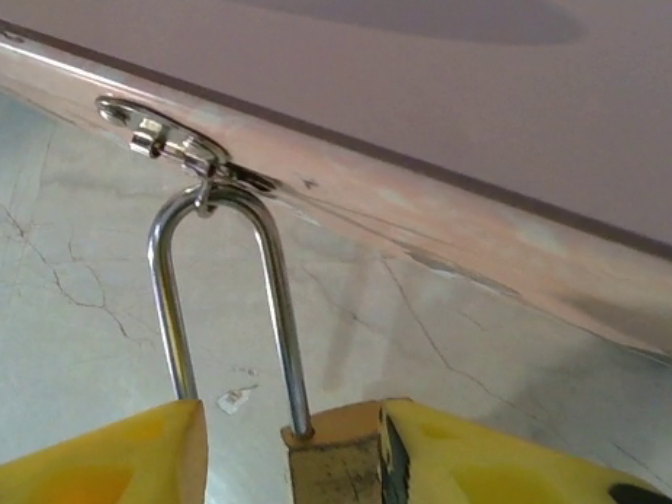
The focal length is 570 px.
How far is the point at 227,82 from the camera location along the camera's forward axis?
0.225 ft

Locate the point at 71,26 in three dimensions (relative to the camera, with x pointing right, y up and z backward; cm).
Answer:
(-3.7, 3.2, -7.6)

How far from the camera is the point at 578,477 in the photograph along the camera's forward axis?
7.1 cm

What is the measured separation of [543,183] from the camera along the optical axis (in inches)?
2.29

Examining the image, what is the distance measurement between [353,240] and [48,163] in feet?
0.343

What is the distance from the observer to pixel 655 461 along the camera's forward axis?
12.8 cm

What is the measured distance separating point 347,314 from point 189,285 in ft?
0.150

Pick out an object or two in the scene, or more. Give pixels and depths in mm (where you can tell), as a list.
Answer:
- padlock [336, 497]: 117 mm
- clasp [161, 135]: 81 mm
- silver shackle [279, 315]

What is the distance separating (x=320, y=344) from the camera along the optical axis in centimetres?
14.7

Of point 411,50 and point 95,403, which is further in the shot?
point 95,403

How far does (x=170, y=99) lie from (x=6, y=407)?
0.138 m

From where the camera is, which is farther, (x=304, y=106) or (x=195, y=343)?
(x=195, y=343)

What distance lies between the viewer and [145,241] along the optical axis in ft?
0.536

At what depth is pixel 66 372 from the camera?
162mm

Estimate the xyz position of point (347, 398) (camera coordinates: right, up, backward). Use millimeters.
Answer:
(3, -36, -144)

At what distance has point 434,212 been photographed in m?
0.066

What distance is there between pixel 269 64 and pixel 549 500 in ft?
0.197

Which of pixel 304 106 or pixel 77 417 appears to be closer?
pixel 304 106
